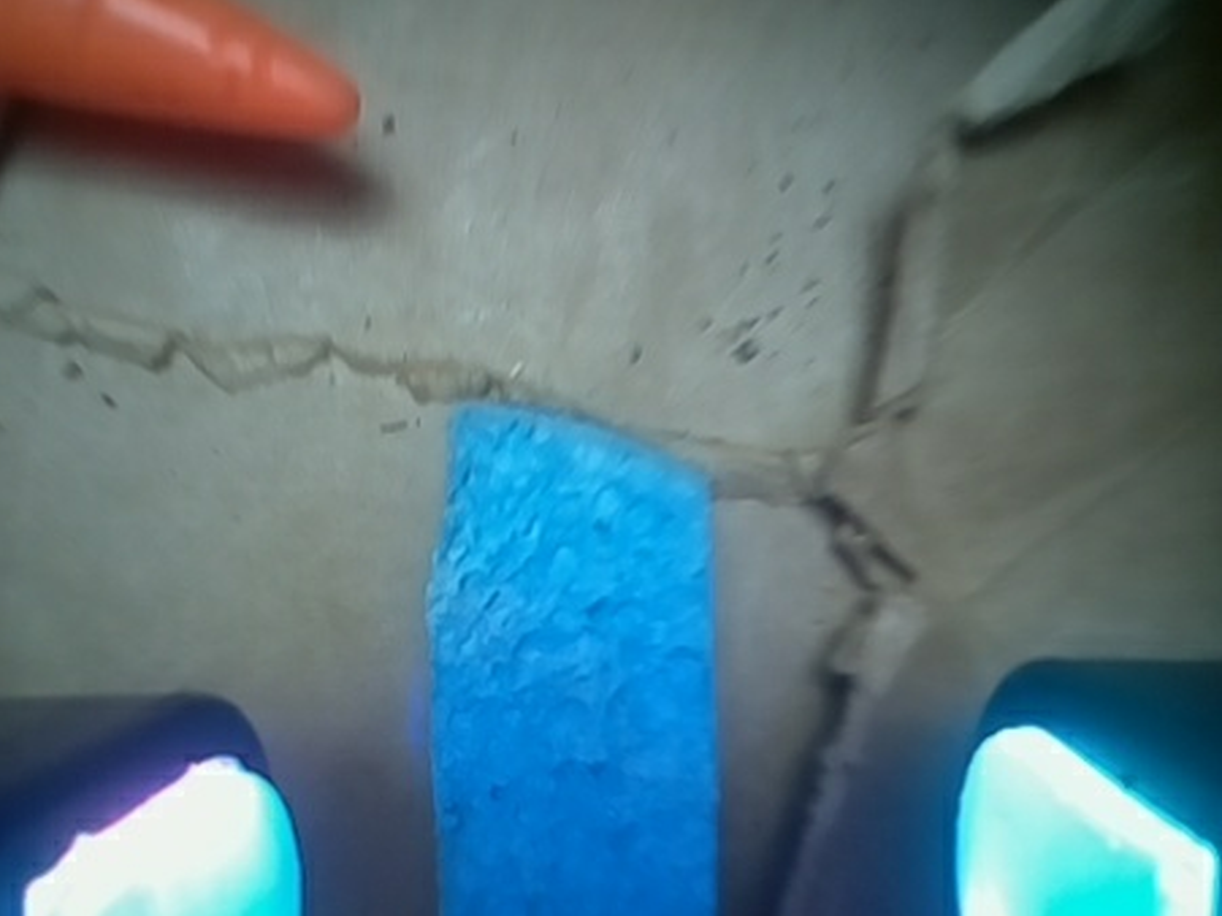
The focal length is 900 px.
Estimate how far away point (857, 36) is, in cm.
10.3
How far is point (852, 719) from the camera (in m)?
0.096
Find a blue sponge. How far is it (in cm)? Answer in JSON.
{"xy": [573, 592], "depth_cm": 9.5}
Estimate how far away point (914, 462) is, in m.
0.097
